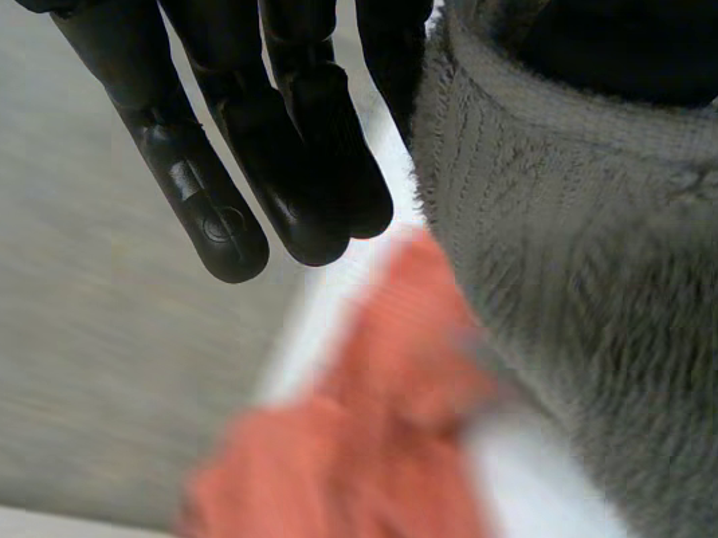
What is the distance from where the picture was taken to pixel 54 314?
21.83 inches

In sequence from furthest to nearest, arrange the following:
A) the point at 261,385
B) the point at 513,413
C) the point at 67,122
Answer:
the point at 261,385 → the point at 67,122 → the point at 513,413

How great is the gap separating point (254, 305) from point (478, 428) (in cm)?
39.8

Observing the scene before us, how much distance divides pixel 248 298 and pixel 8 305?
0.243m

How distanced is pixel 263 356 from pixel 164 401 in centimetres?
12.3

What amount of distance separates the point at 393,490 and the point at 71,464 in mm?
447

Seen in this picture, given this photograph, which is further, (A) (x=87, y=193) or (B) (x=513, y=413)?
(A) (x=87, y=193)

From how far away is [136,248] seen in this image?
0.576m

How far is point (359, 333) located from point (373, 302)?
0.027m

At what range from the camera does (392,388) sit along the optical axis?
1.168ft

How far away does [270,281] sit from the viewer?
2.096 feet

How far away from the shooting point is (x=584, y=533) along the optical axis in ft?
0.708

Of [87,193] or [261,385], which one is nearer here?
[87,193]

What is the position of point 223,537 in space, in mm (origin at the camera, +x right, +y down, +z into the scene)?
(-101, 200, 393)

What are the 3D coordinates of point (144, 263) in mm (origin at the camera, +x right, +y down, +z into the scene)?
(-235, -6, 582)

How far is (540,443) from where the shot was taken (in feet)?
0.833

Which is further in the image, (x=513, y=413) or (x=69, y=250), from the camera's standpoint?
(x=69, y=250)

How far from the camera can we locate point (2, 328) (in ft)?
1.766

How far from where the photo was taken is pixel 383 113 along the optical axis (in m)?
0.644

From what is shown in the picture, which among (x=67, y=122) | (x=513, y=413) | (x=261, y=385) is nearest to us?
(x=513, y=413)

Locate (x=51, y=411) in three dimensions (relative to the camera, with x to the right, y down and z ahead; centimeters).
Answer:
(-32.8, 15.2, 56.6)

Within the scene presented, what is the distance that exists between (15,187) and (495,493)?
52.4 centimetres

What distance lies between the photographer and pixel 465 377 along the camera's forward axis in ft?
0.993
